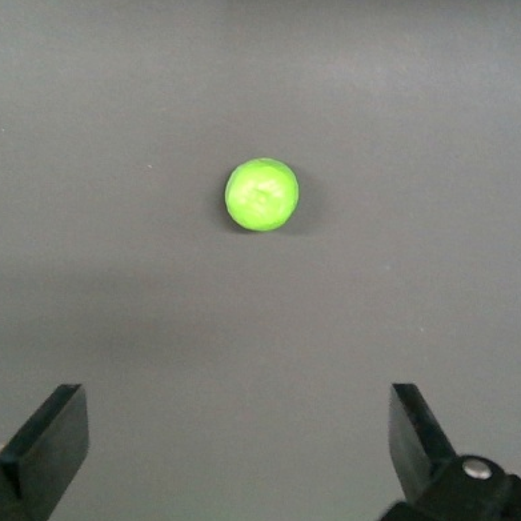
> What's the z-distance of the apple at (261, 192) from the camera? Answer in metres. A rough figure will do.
0.51 metres.
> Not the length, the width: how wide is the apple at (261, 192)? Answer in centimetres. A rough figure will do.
8 centimetres, roughly.
